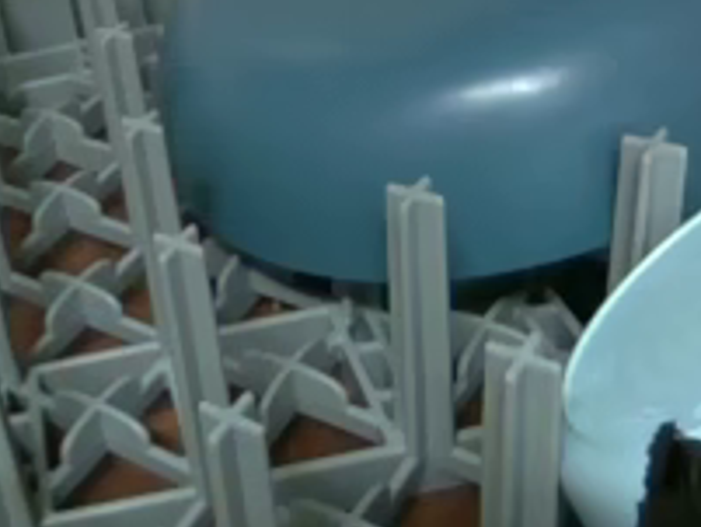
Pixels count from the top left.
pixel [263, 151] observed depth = 30.3cm.
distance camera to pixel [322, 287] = 33.7cm.
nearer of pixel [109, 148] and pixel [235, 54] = Pixel [235, 54].
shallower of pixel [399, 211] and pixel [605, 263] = Pixel [399, 211].
